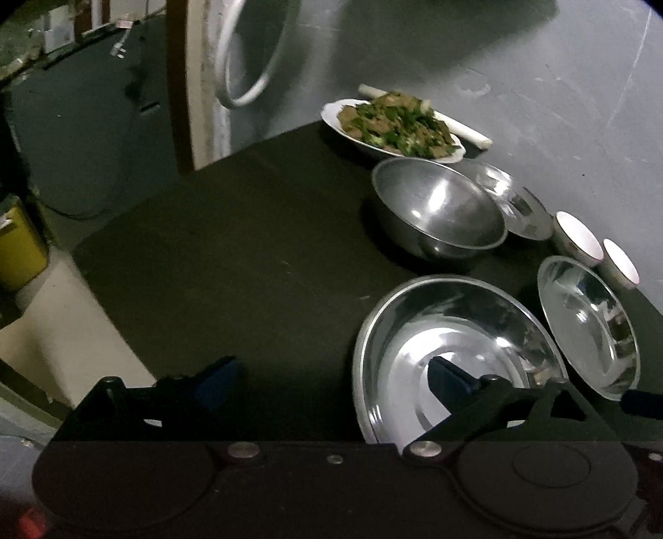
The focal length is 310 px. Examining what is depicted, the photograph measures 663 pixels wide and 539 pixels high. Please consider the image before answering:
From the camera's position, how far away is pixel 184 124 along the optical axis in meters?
0.552

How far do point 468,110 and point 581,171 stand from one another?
0.195 m

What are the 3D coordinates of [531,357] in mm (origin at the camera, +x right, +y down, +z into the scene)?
(152, 57, 200)

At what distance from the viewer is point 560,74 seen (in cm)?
26.1

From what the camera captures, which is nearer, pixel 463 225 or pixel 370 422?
pixel 370 422

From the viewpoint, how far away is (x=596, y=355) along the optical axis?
0.718 feet

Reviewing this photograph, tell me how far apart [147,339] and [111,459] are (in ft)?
0.501

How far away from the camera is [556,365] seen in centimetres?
18.6

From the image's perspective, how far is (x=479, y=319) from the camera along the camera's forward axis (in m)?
0.217

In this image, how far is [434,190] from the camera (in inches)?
11.23

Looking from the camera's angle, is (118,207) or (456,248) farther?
(118,207)

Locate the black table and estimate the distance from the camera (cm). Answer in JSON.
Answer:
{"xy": [232, 265], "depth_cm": 22.5}

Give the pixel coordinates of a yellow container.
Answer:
(17, 245)

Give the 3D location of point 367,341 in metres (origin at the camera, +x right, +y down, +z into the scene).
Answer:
(0.018, 0.033, 0.174)

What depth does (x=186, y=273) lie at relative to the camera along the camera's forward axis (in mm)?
214

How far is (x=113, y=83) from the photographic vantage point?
20.36 inches

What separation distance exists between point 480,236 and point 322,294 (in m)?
0.153

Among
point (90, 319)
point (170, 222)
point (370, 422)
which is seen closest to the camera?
point (370, 422)

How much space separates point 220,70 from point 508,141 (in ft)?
1.426
